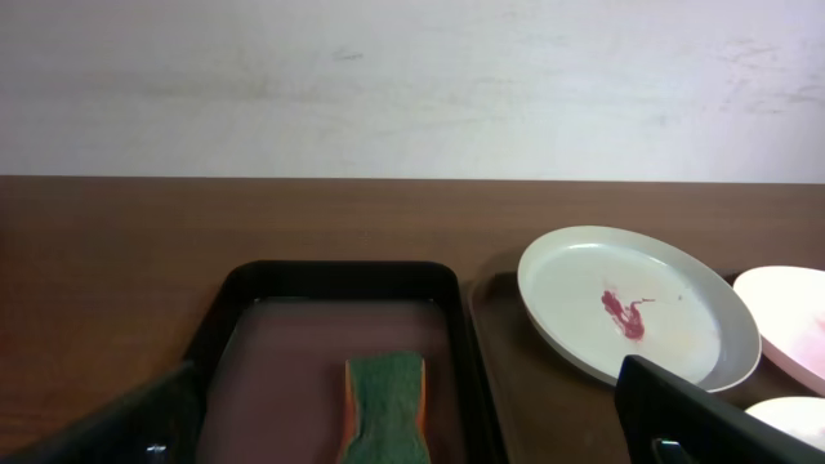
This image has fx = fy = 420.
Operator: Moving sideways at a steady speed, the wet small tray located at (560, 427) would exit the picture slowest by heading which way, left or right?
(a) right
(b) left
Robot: (b)
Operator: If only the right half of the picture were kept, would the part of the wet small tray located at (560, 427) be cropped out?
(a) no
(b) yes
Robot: (a)
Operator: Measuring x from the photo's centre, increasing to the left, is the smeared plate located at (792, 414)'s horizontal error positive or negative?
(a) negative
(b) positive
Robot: (a)
